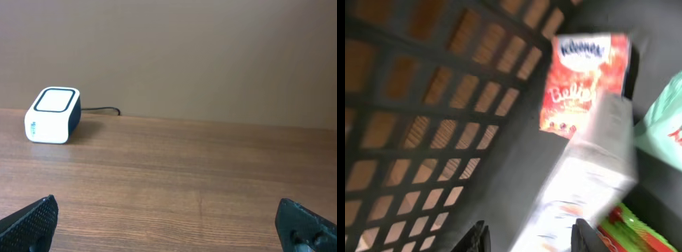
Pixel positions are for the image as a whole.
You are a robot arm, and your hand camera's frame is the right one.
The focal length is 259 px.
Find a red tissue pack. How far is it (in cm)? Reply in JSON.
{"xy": [584, 83], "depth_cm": 17.8}
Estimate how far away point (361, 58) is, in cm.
12.4
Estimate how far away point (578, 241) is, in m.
0.086
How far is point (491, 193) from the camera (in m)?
0.258
